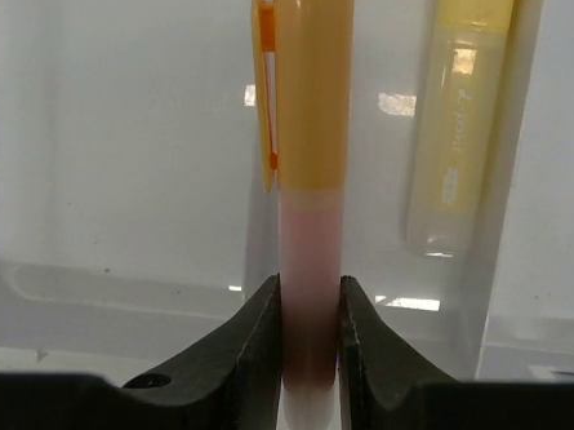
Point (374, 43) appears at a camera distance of seven inches.
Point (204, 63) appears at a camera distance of seven inches.
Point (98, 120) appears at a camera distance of seven inches.
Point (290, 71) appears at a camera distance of four inches.
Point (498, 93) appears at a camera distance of six inches.
